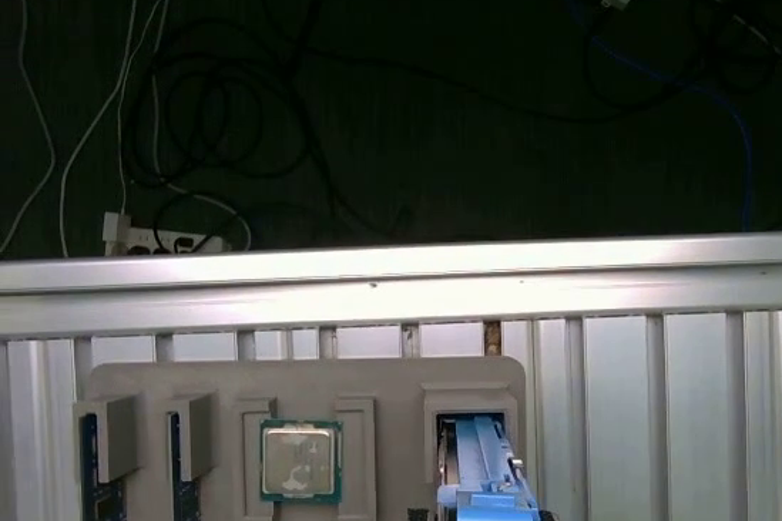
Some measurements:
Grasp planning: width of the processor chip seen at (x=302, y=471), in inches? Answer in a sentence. The estimated width of the processor chip seen at (x=302, y=471) is 1.4 in.
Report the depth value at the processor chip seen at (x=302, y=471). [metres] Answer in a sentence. The processor chip seen at (x=302, y=471) sits 0.253 m from the camera.
